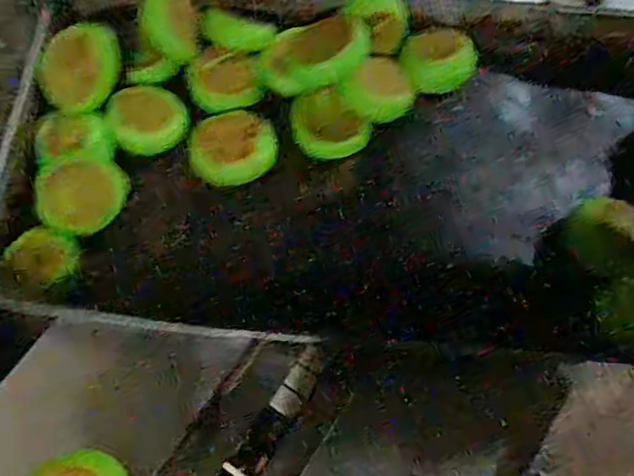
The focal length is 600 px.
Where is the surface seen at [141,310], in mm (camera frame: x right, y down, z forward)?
(-170, 70, 578)

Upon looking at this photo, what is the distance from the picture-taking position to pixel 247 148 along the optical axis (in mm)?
621

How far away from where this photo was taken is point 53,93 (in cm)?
58.5

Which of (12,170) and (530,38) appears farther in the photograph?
(530,38)

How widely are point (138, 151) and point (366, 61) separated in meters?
0.25

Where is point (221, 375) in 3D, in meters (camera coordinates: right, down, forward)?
(-0.092, 0.132, 0.576)

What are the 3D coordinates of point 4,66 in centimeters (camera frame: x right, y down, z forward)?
(-29.0, -15.9, 55.2)

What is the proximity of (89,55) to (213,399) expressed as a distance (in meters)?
0.36

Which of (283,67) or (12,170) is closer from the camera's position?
(12,170)

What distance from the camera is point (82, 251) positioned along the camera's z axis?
1.889ft

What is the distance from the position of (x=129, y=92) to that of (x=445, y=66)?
1.103 ft

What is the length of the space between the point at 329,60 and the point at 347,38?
29mm

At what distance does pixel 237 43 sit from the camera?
2.051ft

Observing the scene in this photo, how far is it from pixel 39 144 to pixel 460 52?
44.3 centimetres

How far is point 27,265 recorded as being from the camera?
539 millimetres

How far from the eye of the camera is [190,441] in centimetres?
55.7

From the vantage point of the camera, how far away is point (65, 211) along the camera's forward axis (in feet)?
1.88

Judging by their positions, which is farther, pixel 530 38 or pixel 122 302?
pixel 530 38

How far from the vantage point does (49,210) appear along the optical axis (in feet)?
1.85

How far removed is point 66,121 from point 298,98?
0.23 m

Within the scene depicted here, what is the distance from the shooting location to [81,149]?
0.59 m
